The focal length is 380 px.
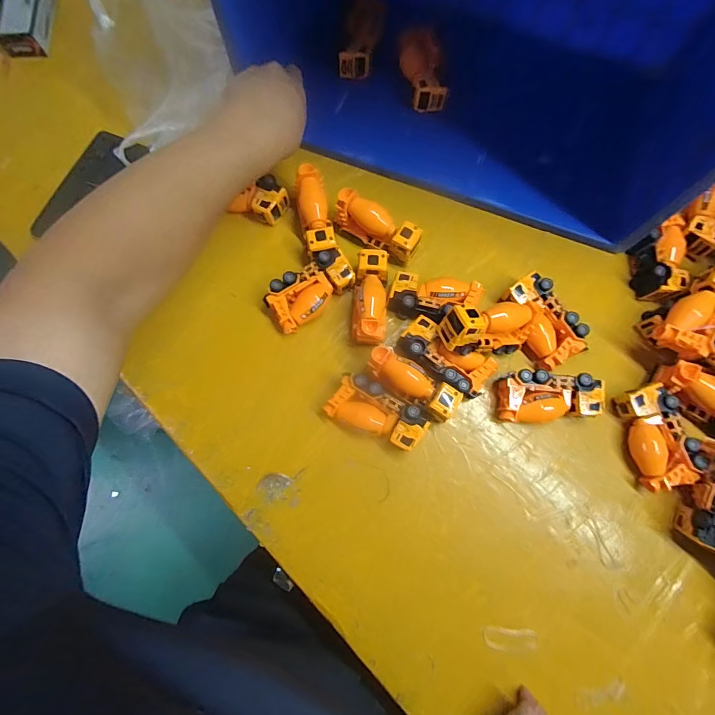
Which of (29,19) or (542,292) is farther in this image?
(29,19)

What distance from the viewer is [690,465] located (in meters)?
0.386

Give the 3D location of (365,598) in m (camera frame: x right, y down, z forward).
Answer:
(0.008, 0.243, 0.386)

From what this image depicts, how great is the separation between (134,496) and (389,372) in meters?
1.007

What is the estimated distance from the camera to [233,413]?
0.431m

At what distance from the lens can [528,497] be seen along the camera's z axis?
40.9cm

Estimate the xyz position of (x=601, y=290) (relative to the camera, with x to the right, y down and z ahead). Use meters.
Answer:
(0.301, -0.083, 0.473)

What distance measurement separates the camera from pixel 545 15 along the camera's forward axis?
1.673 ft

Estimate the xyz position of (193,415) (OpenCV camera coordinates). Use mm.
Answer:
(-183, 65, 427)

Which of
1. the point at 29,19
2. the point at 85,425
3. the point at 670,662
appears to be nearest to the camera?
the point at 85,425

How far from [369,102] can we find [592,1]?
30.0cm

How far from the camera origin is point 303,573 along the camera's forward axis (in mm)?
393

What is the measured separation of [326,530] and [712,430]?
0.438 metres

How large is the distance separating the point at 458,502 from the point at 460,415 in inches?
3.63

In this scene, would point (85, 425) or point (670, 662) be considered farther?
point (670, 662)

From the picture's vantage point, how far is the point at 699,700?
365mm

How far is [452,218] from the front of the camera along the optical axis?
19.40 inches

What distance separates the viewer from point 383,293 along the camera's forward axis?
0.418 m

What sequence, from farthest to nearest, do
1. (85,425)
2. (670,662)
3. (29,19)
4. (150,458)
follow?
1. (150,458)
2. (29,19)
3. (670,662)
4. (85,425)

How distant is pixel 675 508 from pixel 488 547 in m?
0.202

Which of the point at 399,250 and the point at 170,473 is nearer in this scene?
the point at 399,250

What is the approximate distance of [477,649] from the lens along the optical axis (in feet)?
1.224

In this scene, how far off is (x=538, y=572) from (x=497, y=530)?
0.186ft
